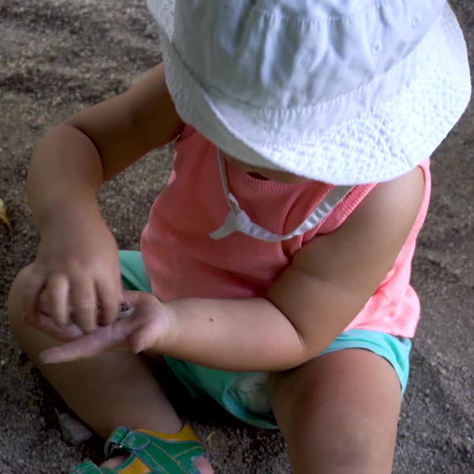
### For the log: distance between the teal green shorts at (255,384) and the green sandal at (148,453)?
approximately 10.8 cm

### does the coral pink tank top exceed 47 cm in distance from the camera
yes

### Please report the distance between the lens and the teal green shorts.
approximately 98.7 cm

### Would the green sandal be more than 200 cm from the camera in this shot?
no

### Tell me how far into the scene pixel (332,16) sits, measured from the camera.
approximately 71.7 cm

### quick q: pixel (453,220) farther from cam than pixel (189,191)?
yes

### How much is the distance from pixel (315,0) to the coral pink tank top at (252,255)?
approximately 28.5 cm

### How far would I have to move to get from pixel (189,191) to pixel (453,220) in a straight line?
approximately 34.8 cm

